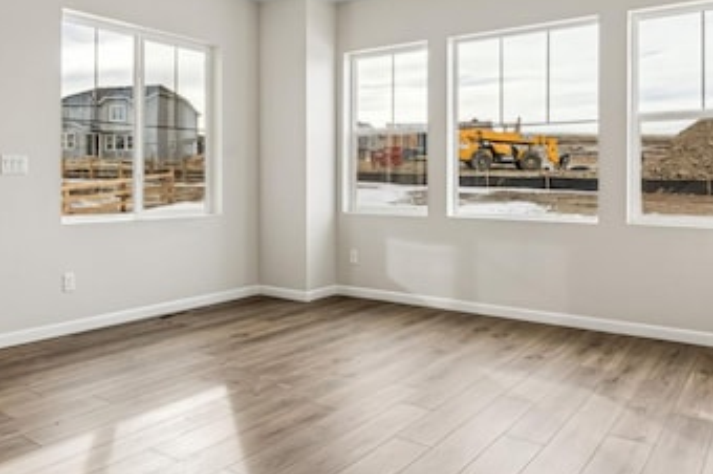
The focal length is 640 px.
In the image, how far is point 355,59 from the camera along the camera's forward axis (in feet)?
20.2

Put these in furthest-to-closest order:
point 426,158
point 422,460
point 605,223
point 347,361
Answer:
point 426,158, point 605,223, point 347,361, point 422,460

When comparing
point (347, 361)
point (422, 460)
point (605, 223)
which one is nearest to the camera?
point (422, 460)

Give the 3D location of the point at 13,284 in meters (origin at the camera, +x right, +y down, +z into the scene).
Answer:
(-2.32, 0.31, 4.24)

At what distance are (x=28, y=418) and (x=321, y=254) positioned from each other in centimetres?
340

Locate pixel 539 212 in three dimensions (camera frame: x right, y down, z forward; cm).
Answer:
(146, -21, 520)

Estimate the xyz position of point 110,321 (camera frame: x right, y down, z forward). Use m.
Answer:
(-1.89, 0.64, 4.86)

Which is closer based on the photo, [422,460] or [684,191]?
[422,460]

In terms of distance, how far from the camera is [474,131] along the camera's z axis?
552cm

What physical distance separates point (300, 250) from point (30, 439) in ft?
11.0

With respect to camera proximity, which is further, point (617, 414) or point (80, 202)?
point (80, 202)

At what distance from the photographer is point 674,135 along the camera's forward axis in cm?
459

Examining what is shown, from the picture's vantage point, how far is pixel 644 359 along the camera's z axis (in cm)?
418

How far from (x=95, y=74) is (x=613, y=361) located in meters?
4.19

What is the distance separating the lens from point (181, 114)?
551 centimetres

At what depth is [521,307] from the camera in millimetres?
5231

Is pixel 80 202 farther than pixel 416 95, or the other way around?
pixel 416 95

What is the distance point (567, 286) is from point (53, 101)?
403 centimetres

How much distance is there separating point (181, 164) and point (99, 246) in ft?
3.64

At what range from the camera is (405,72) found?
5.84 m

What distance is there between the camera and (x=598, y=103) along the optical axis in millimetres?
4804

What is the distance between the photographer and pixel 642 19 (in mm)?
4662

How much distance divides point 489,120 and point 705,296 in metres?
2.08
